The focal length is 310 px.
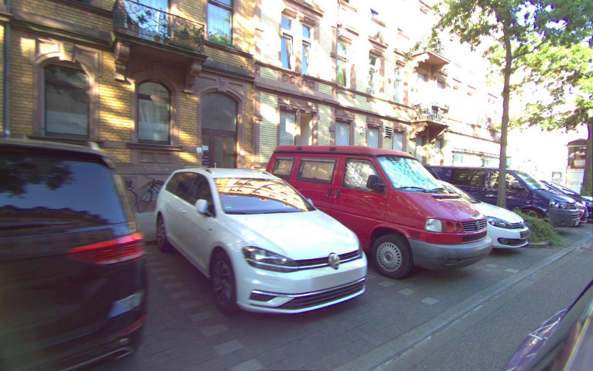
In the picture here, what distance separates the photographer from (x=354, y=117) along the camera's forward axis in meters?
14.9

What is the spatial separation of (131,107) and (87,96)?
1.09 m

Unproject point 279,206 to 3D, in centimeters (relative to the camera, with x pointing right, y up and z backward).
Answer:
(-17, -30, -396)

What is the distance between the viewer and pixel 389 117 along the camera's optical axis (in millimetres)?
16718

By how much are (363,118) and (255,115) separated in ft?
21.2

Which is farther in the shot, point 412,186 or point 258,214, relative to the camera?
point 412,186

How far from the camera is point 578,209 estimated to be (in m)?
8.89

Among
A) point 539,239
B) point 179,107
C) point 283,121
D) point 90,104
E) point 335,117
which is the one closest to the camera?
point 539,239

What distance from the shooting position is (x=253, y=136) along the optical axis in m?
11.3

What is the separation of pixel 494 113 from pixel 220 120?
24358mm

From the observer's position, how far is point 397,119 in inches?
674

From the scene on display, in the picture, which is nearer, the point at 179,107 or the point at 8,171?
the point at 8,171

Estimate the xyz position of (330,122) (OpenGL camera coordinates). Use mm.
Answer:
(1682, 2568, -13744)

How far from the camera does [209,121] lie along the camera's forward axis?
34.6 feet

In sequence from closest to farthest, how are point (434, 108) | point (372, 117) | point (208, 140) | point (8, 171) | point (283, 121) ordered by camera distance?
1. point (8, 171)
2. point (208, 140)
3. point (283, 121)
4. point (372, 117)
5. point (434, 108)

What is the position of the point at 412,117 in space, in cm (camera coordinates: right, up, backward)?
(705, 366, -1802)

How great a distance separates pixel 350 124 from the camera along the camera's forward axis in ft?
49.1

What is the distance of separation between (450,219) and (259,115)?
8472 millimetres

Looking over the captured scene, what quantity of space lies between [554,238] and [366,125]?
31.0ft

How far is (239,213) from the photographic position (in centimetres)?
355

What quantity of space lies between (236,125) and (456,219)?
338 inches

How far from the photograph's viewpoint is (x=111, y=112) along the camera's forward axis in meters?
8.60

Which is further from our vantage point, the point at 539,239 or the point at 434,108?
the point at 434,108
